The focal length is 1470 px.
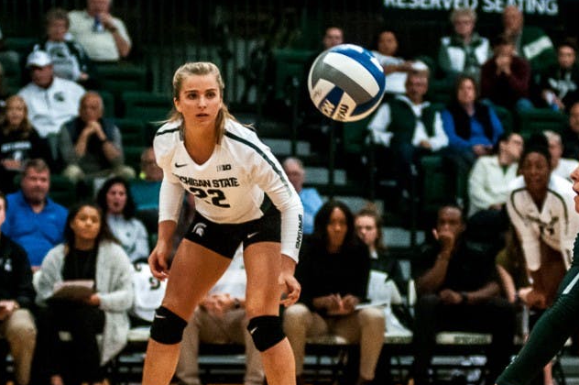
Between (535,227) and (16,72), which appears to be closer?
(535,227)

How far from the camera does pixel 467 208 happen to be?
486 inches

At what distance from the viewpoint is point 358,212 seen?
11475mm

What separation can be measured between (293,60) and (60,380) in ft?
15.4

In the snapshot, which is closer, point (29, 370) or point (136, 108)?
point (29, 370)

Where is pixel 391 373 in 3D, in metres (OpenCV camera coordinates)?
(0.76, 1.34, 10.91)

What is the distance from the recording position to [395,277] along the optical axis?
1105cm

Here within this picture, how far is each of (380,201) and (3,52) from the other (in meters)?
3.70

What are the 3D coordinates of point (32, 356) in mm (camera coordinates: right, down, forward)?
(-1774, 1130, 10193)

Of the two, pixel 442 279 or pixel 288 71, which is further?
pixel 288 71

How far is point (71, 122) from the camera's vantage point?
12076mm

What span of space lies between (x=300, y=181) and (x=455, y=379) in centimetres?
190

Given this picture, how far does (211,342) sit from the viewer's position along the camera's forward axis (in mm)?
10510

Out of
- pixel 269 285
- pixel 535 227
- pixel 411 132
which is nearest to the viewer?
pixel 269 285

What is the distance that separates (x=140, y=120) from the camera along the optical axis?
12870mm

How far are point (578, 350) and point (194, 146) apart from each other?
240 inches

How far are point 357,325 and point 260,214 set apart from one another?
14.1ft

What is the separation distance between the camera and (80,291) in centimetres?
1024

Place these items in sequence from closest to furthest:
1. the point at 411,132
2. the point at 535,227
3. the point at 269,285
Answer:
the point at 269,285, the point at 535,227, the point at 411,132

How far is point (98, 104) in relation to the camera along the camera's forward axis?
39.3 feet

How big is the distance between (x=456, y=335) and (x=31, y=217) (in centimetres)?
327

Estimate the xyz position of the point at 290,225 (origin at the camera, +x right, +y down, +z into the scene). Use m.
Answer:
(0.01, 0.14, 6.33)

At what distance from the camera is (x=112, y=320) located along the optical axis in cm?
1035
